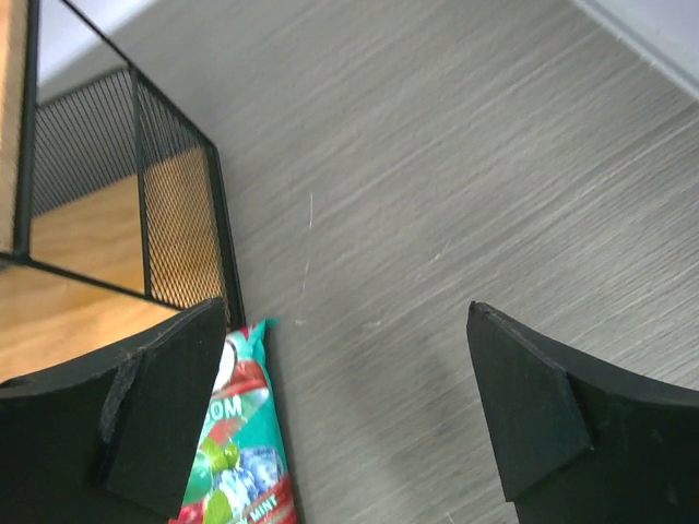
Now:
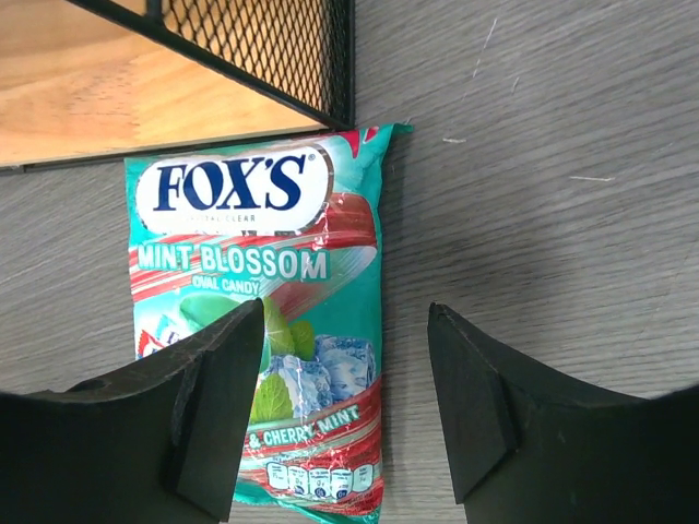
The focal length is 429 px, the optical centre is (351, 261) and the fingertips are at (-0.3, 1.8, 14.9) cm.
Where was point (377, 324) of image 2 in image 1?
[278, 436]
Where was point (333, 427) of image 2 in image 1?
[261, 515]
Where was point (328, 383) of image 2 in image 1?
[252, 482]
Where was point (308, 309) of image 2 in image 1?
[233, 436]
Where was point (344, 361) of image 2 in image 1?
[261, 463]
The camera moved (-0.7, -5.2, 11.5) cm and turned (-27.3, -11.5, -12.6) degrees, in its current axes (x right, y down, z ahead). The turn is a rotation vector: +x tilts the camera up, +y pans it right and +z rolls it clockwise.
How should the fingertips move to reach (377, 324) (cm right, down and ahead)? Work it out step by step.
Match in image 1: (278, 436)
Lens distortion: small
Corrected for the turn = (278, 436) rotated by (27.3, 11.5, 12.6) degrees = (356, 213)
Parallax in y = 213 - 324 = -111 px
Pixels from centre = 213 - 261 = -48 px
Depth = (focal length · move down - pixels from centre · move ahead) / parallax = (429 · (-5.2) - (-48) · 11.5) / (-111) = (-2230.8 - (-552)) / (-111) = -1678.8 / (-111) = 15.1 cm
Right of the camera = (x - centre x) · depth / focal length = (377 - 351) · 15.1 / 429 = 0.9 cm
Down from the camera = (y - centre y) · depth / focal length = (324 - 261) · 15.1 / 429 = 2.2 cm
From the fingertips = (right, down, depth) - fingertips = (0.9, 2.2, 15.1) - (-0.3, 1.8, 14.9) = (1.2, 0.4, 0.2) cm
Between the fingers? yes
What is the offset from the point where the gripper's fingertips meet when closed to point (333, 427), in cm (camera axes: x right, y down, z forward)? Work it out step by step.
Match in image 1: (261, 515)
Lens distortion: small
Corrected for the turn = (261, 515) rotated by (27.3, 11.5, 12.6) degrees = (331, 271)
Parallax in y = 271 - 427 = -156 px
Pixels from centre = 271 - 261 = 10 px
Depth = (focal length · move down - pixels from centre · move ahead) / parallax = (429 · (-5.2) - 10 · 11.5) / (-156) = (-2230.8 - 115) / (-156) = -2345.8 / (-156) = 15.0 cm
Right of the camera = (x - centre x) · depth / focal length = (333 - 351) · 15.0 / 429 = -0.6 cm
Down from the camera = (y - centre y) · depth / focal length = (427 - 261) · 15.0 / 429 = 5.8 cm
From the fingertips = (right, down, depth) - fingertips = (-0.6, 5.8, 15.0) - (-0.3, 1.8, 14.9) = (-0.3, 4.0, 0.1) cm
Between the fingers? no
